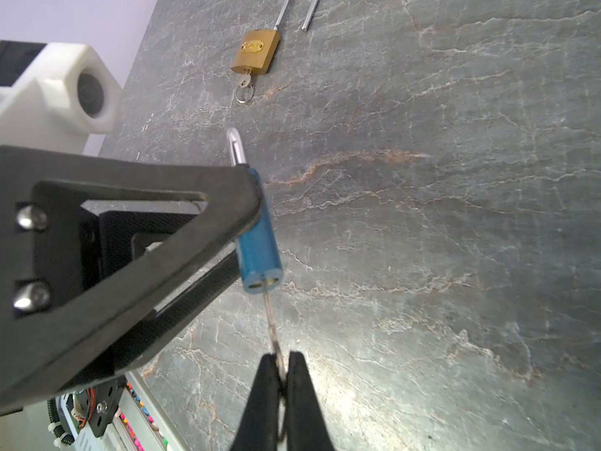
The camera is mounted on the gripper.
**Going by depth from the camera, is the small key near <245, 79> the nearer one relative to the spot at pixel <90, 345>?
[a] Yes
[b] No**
[b] No

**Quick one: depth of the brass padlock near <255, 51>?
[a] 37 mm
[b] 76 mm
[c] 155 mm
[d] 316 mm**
[d] 316 mm

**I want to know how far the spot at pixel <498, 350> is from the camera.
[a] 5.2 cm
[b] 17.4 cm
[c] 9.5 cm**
[b] 17.4 cm

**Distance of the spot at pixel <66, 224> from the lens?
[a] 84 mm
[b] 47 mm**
[a] 84 mm

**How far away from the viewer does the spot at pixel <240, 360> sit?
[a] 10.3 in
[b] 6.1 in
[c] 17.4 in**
[a] 10.3 in

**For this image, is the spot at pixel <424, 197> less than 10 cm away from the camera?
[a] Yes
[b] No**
[b] No

